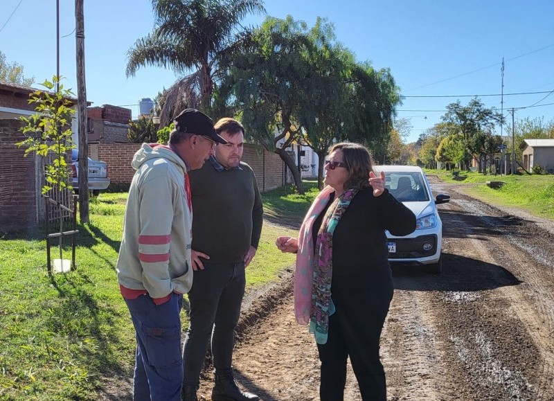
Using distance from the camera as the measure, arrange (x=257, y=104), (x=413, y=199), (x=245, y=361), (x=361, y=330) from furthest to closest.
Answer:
(x=257, y=104), (x=413, y=199), (x=245, y=361), (x=361, y=330)

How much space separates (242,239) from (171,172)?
1.24 metres

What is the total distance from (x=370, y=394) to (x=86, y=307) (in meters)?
3.36

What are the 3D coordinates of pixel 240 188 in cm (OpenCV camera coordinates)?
(-26, -9, 379)

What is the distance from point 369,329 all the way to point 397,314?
3.31m

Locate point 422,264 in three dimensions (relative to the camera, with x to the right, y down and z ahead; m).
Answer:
(2.40, 1.06, 8.61)

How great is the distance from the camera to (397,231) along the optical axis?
3127mm

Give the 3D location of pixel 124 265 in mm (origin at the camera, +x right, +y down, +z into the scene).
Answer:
(-792, 339, 2729)

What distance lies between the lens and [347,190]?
128 inches

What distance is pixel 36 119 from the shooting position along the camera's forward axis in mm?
7219

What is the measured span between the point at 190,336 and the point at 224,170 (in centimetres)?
118

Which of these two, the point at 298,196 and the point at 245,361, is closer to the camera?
the point at 245,361

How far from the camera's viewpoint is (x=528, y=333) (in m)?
5.41

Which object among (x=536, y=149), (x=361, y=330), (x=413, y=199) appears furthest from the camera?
(x=536, y=149)

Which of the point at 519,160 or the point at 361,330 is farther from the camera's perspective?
the point at 519,160

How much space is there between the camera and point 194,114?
2.96 metres

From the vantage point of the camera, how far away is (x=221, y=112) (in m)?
20.7

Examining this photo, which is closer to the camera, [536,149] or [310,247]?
[310,247]

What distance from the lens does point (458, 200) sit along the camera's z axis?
84.3 ft

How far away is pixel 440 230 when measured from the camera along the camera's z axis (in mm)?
8461

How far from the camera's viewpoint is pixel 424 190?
9.52 meters

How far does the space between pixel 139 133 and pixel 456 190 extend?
67.6ft

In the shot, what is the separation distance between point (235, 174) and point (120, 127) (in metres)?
27.1
